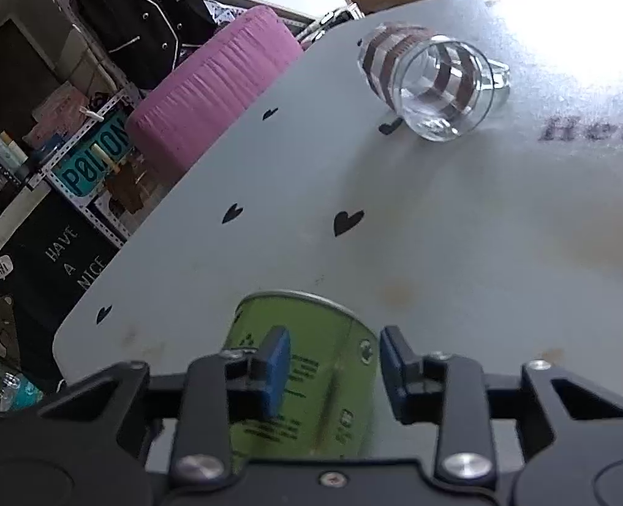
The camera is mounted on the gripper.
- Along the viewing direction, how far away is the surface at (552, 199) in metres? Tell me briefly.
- 0.23 m or so.
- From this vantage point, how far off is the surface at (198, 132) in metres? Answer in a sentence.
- The depth is 1.38 m.
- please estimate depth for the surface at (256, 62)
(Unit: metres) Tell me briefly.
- Estimated at 1.49 m.
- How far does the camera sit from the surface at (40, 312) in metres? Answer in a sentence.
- The surface at (40, 312) sits about 1.37 m away.
